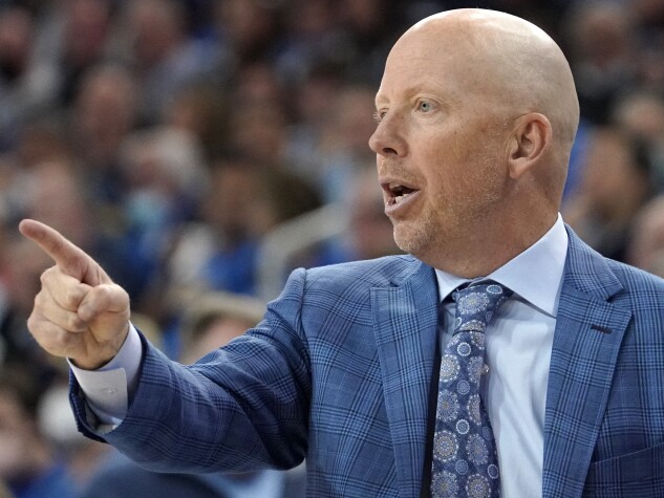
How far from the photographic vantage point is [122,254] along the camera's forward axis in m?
14.4

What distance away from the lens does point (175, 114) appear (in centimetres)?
1675

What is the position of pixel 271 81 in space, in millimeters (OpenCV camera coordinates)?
(-354, -976, 16866)

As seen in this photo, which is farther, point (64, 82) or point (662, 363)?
point (64, 82)

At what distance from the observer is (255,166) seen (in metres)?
14.6

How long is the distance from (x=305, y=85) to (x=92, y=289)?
41.1ft

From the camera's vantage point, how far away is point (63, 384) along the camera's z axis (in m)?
11.8

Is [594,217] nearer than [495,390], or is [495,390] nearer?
[495,390]

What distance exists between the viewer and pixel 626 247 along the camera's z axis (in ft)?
34.8

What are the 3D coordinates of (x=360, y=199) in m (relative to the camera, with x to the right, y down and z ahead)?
(0.11, -0.19, 11.28)

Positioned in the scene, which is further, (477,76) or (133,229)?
(133,229)

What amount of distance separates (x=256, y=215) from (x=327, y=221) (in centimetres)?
67

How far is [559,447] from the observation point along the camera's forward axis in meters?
4.33

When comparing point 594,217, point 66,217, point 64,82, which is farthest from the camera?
point 64,82

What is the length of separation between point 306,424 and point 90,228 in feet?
32.2

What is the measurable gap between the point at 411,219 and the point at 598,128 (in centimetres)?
788

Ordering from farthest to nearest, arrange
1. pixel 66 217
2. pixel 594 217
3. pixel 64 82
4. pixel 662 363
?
pixel 64 82, pixel 66 217, pixel 594 217, pixel 662 363

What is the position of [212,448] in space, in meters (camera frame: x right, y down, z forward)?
(-0.18, 0.30, 4.43)

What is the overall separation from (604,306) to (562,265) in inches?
7.5

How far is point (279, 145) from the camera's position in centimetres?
1539

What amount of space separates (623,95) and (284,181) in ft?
5.21

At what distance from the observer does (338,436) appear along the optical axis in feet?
14.8

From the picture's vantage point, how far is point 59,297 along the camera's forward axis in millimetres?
3971
